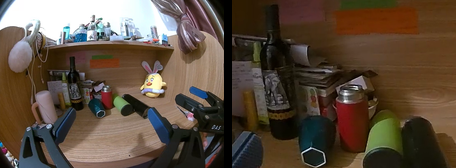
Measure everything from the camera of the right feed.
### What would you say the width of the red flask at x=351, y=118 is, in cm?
6.0

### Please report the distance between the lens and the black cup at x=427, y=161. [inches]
13.0

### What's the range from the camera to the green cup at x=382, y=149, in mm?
369

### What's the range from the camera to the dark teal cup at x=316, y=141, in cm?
42.1

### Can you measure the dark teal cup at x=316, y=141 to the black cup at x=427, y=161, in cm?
19.5

